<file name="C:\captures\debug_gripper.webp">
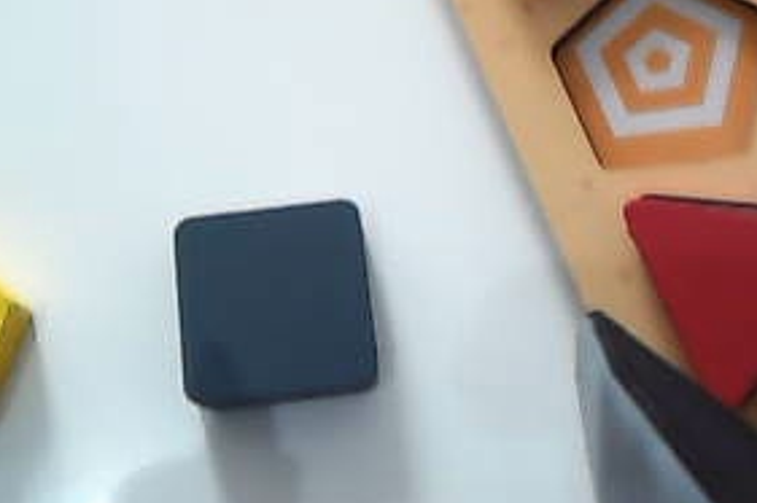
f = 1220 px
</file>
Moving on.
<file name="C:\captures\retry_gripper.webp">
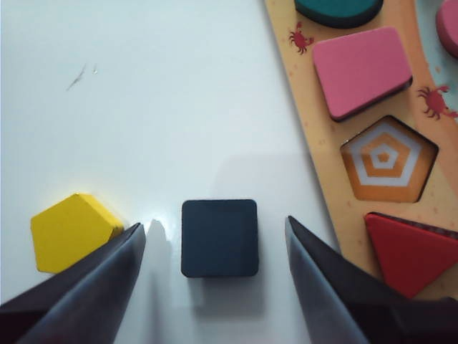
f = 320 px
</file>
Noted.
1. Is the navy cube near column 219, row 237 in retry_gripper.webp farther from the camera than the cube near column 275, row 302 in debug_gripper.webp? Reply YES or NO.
NO.
